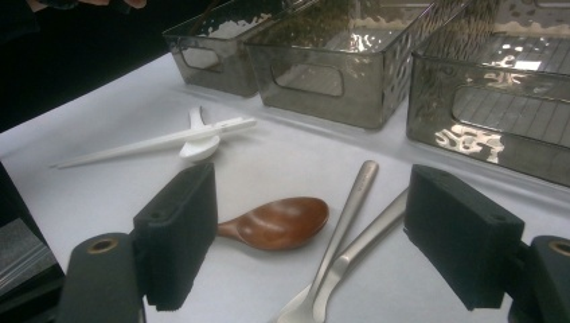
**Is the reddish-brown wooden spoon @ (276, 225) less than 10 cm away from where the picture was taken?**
nope

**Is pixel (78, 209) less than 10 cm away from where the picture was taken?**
nope

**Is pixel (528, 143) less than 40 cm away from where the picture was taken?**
yep

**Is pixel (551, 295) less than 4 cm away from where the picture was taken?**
nope

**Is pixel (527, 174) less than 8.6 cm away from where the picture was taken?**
nope

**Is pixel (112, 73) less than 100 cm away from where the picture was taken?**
yep

